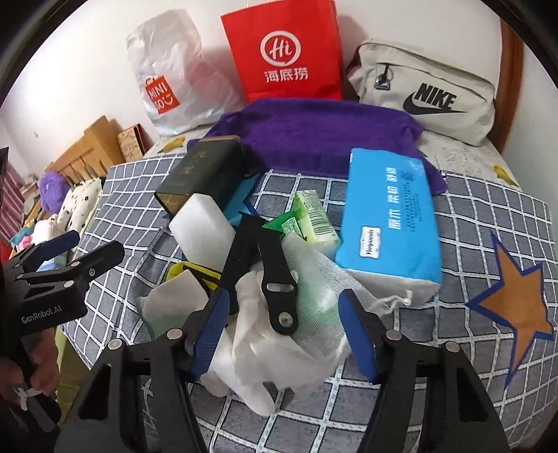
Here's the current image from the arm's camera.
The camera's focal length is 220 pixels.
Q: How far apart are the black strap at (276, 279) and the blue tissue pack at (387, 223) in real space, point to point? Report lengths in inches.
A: 3.8 inches.
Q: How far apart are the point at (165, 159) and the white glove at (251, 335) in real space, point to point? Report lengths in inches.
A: 15.5 inches.
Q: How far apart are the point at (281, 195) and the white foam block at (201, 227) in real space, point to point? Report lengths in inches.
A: 4.7 inches.
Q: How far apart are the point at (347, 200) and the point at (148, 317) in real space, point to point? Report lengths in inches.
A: 7.7 inches.
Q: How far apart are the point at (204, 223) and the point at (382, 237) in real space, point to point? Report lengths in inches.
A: 6.0 inches.
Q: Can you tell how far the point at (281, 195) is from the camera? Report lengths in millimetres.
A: 271 millimetres.
